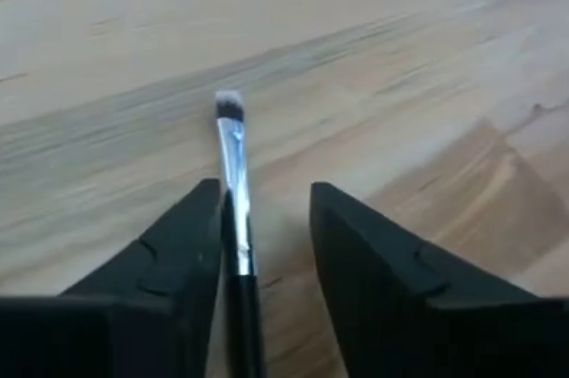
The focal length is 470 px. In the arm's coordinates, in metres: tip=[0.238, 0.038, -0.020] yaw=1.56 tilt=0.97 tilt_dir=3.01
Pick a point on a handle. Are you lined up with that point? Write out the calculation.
Handle: pixel (244, 328)
Where the gripper would land if it went straight down: (268, 205)
Error right in the image: about -0.007 m
Error up in the image: about -0.028 m
Image right, in the arm's axes = (cos(yaw), sin(yaw)) = (cos(1.56), sin(1.56)) = (0.011, 1.000)
Image up, in the arm's axes = (-sin(yaw), cos(yaw)) = (-1.000, 0.011)
Move = error right * image right + error up * image up = -0.007 * (0.011, 1.000) + (-0.028) * (-1.000, 0.011) = (0.028, -0.007) m
Goal = tip + move = (0.238, 0.038) + (0.028, -0.007) = (0.266, 0.031) m
Distance to move = sqrt(0.028^2 + (-0.007)^2) = 0.029 m
Lined up (within 0.02 m)? 0.029 >= 0.02, so no
